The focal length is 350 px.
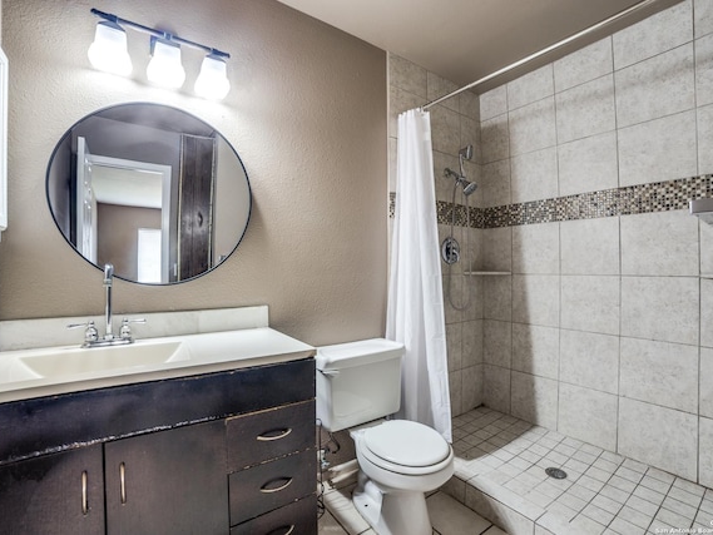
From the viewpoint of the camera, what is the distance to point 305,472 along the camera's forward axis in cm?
125

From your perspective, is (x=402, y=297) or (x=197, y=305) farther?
(x=402, y=297)

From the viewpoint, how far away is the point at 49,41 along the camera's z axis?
131cm

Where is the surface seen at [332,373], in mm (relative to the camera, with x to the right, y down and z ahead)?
(-108, 487, 1595)

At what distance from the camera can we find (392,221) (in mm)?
2160

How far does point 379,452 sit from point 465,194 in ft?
5.70

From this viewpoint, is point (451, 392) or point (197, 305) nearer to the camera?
point (197, 305)

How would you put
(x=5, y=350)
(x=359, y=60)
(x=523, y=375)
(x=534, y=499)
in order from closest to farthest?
(x=5, y=350)
(x=534, y=499)
(x=359, y=60)
(x=523, y=375)

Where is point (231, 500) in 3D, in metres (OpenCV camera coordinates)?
(-0.40, 0.74, 1.12)

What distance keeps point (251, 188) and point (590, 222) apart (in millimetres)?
1977

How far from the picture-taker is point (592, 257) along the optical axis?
6.86 feet

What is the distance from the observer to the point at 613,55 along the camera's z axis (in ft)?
6.56

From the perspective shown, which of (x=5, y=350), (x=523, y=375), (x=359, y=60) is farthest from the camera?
(x=523, y=375)

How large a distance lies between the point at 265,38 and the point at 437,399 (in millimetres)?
2063

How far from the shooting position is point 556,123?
7.36ft

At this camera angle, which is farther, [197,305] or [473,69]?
[473,69]

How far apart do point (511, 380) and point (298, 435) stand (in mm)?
1825

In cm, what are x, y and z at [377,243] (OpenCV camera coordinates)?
(13, -15, 212)

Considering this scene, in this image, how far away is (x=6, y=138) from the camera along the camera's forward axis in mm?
1219

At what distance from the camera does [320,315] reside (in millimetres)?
1897

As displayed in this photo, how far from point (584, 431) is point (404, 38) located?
2596 millimetres

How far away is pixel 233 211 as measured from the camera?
64.9 inches

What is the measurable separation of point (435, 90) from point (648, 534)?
2594 millimetres
